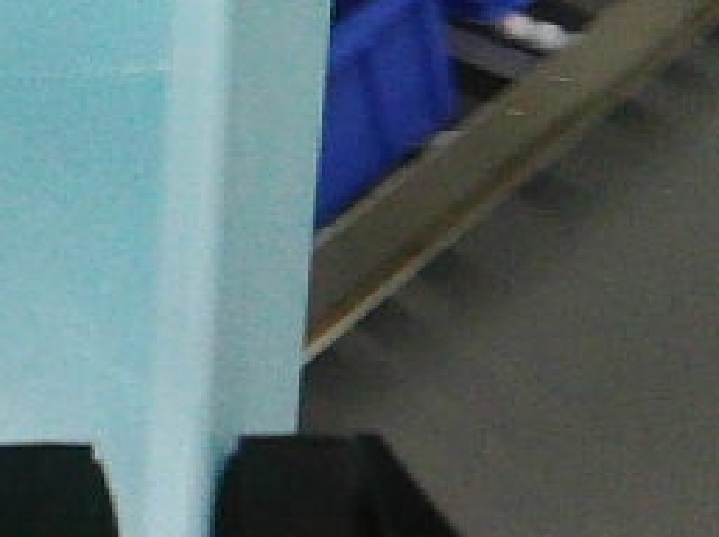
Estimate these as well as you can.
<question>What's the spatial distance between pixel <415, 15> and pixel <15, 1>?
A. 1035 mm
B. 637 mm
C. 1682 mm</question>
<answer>A</answer>
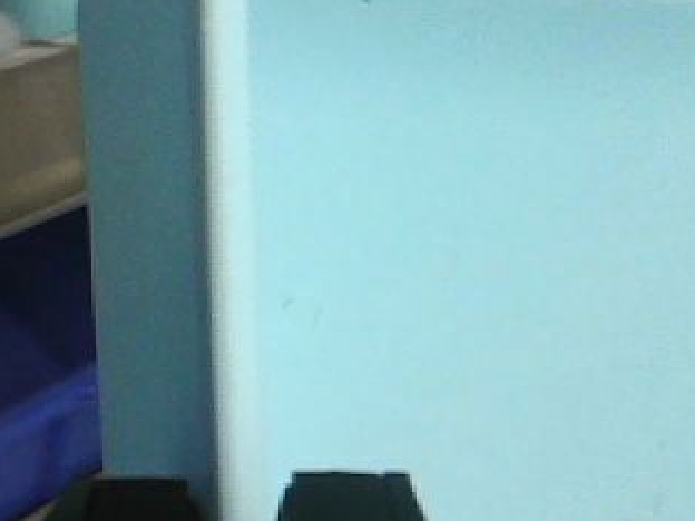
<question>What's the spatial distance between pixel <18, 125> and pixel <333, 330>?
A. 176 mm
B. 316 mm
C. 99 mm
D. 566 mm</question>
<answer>B</answer>
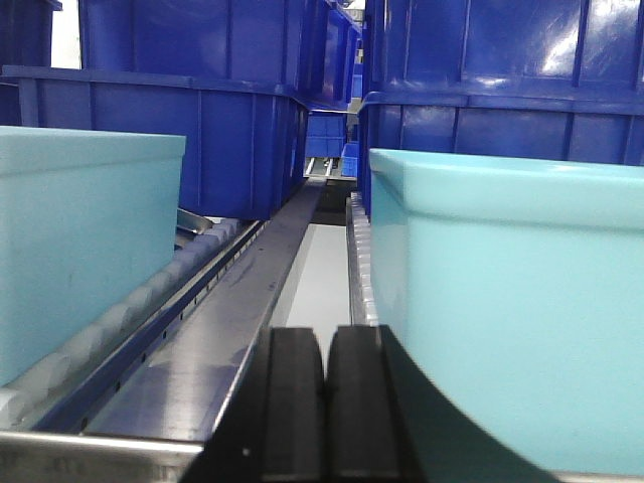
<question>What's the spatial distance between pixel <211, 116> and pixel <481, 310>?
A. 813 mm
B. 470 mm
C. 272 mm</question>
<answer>B</answer>
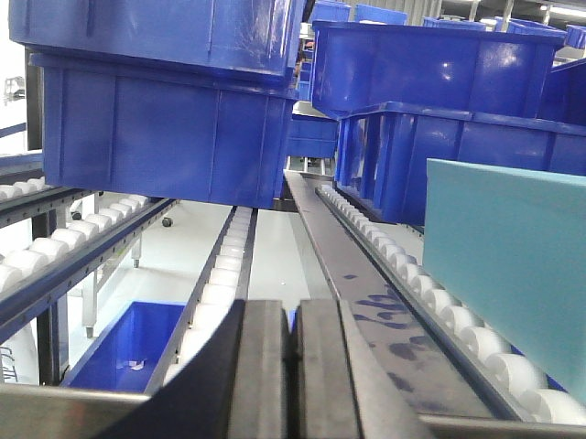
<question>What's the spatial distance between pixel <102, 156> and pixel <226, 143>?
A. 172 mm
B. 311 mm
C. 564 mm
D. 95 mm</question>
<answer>A</answer>
